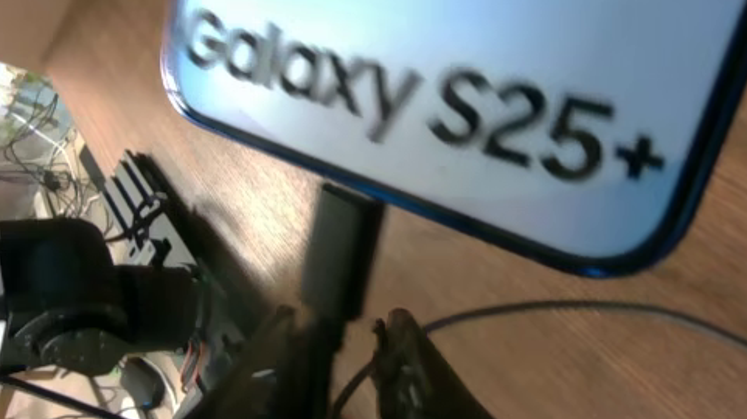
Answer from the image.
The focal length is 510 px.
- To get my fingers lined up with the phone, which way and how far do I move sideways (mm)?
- right 14 mm
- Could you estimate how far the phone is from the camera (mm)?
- 56 mm
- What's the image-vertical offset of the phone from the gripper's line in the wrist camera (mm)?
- up 59 mm
